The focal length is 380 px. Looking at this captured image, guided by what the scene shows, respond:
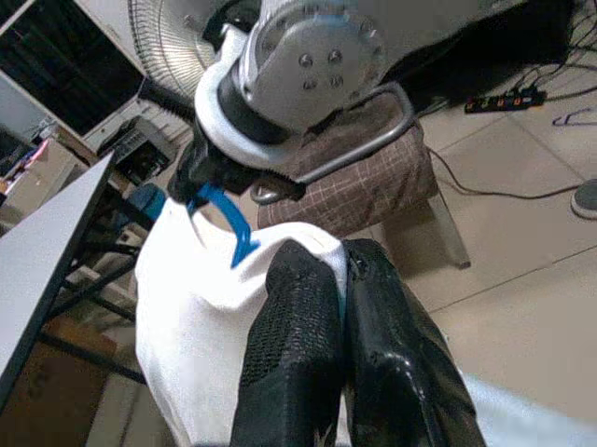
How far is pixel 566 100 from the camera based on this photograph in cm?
113.6

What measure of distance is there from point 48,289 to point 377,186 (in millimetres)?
617

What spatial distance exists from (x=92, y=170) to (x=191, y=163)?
77.8 cm

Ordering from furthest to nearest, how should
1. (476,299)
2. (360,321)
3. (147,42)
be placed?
(476,299) → (147,42) → (360,321)

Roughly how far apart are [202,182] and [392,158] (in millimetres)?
627

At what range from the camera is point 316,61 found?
0.490 ft

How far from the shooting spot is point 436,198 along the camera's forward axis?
2.748 ft

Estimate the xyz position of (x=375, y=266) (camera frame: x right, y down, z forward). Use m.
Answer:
(0.015, 0.008, 0.076)

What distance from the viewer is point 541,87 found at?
3.997 feet

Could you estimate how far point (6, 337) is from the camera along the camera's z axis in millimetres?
535

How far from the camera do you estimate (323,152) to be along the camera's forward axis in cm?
89.5

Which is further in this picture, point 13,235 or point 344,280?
point 13,235

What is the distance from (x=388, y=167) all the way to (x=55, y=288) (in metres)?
0.635

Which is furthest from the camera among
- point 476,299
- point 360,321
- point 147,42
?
point 476,299

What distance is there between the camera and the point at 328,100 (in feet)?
0.542

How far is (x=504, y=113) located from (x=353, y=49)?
1.308 metres

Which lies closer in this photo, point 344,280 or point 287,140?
point 344,280

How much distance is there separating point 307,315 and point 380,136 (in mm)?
779

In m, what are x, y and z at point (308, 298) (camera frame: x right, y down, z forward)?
(0.001, 0.013, 0.067)

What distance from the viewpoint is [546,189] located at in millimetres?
1018

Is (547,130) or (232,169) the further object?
(547,130)

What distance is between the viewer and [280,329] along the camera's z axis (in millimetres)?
62

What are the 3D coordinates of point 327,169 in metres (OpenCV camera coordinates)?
(0.057, -0.125, 0.824)
